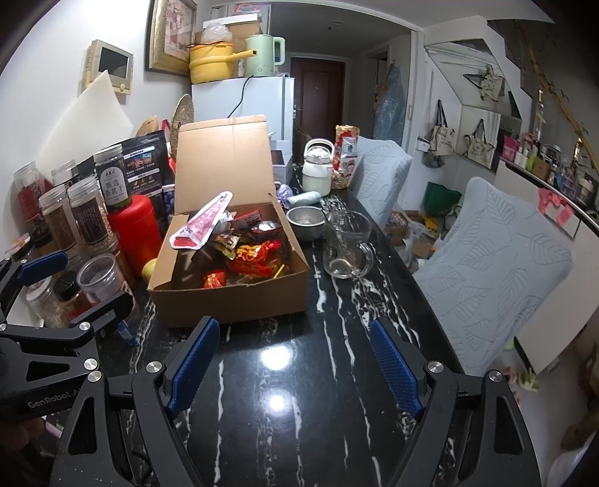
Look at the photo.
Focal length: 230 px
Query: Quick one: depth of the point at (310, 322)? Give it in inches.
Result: 14.0
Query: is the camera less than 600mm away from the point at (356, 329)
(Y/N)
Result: Y
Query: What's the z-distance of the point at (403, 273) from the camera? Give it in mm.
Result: 458
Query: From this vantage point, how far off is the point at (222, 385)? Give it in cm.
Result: 26.1
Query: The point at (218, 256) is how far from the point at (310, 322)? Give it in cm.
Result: 21.4
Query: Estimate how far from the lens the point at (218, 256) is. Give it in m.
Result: 0.429
